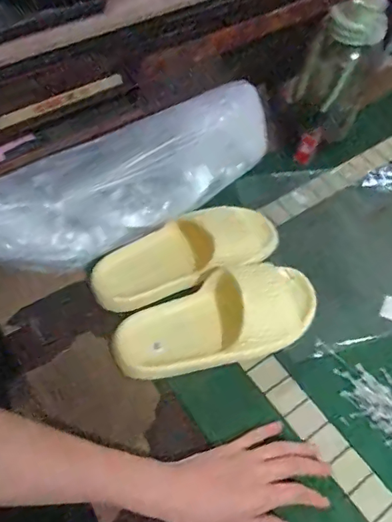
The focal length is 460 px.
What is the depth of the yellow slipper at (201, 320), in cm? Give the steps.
Edge pixels: (112, 341), (316, 296)
Real size across the line of sight ≈ 23.6 cm
Apparent size = √((316 − 112)² + (341 − 296)²) = 209 px
Depth = focal length × real size / apparent size = 460 × 23.6 / 209 = 51.9 cm
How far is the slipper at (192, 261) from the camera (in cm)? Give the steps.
Edge pixels: (91, 289), (270, 220)
Real size across the line of sight ≈ 24.0 cm
Apparent size = √((270 − 91)² + (289 − 220)²) = 192 px
Depth = focal length × real size / apparent size = 460 × 24.0 / 192 = 57.5 cm
